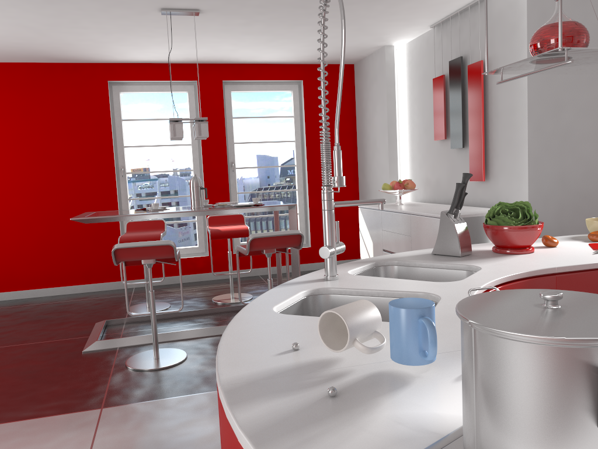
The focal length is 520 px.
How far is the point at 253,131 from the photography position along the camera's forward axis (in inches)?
255

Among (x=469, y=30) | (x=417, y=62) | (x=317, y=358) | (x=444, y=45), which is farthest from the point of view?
(x=417, y=62)

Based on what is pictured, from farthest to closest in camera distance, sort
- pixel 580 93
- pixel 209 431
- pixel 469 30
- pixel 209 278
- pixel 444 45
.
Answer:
pixel 209 278 → pixel 444 45 → pixel 469 30 → pixel 580 93 → pixel 209 431

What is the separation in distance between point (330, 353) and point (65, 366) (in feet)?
10.3

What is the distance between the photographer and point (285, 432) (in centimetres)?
72

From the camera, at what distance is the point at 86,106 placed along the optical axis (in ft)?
19.2

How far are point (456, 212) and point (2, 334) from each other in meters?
4.10

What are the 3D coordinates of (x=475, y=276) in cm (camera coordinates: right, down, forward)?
(57, 17, 167)

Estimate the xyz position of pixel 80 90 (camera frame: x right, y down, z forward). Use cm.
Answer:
(-246, -151, 582)

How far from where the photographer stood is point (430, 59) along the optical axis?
5.18 m

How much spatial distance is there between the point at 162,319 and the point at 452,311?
380cm

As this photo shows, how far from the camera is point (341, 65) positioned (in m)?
1.49

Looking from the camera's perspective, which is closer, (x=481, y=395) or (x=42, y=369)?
(x=481, y=395)

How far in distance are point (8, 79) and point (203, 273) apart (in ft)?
9.95

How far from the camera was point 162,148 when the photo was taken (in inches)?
245

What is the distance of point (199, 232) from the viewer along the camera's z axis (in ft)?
21.0

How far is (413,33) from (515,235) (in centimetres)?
381

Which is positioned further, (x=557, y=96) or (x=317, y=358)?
(x=557, y=96)

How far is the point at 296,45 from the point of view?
5.53 m

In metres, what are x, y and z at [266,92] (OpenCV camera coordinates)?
(-0.41, -1.65, 6.48)

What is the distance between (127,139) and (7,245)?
1.77 meters

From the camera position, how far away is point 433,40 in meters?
5.11

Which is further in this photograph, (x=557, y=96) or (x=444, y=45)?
(x=444, y=45)
